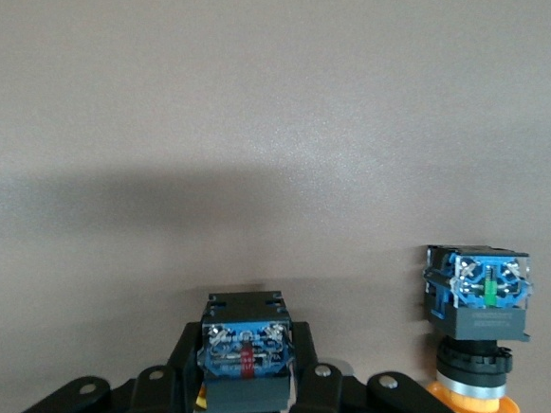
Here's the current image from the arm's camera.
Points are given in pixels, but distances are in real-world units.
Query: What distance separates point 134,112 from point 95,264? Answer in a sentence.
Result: The segment joining point 134,112 and point 95,264 has a length of 7.5 centimeters.
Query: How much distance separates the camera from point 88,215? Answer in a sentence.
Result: Measured from the camera, point 88,215 is 17.1 centimeters away.
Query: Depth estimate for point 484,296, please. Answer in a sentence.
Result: Looking through the camera, point 484,296 is about 15.9 centimeters away.
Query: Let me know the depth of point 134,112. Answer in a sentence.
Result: The distance between the lens and point 134,112 is 17.0 centimeters.
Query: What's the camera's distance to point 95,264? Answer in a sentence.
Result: From the viewpoint of this photo, point 95,264 is 17.3 centimeters away.
